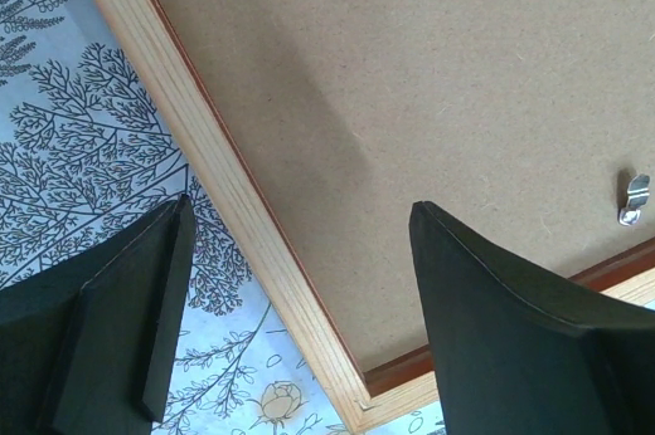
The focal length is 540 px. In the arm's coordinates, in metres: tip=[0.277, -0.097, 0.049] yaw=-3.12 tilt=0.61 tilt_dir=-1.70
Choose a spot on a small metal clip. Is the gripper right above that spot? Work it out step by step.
Small metal clip: at (639, 184)
Where the gripper would land: (292, 170)
Offset right in the picture ≈ 0.126 m
Offset up in the picture ≈ -0.009 m
Picture right, in the arm's axes = (cos(yaw), sin(yaw)) = (cos(-3.12), sin(-3.12)) = (-1.000, -0.022)
Picture up, in the arm's axes = (-sin(yaw), cos(yaw)) = (0.022, -1.000)
Move = offset right × picture right + offset up × picture up = 0.126 × (-1.000, -0.022) + (-0.009) × (0.022, -1.000) = (-0.126, 0.006) m
Target = tip + move = (0.277, -0.097) + (-0.126, 0.006) = (0.151, -0.091) m
Distance to move = √((-0.126)² + 0.006²) = 0.126 m
Lined up (within 0.02 m)? 0.126 ≥ 0.02, so no
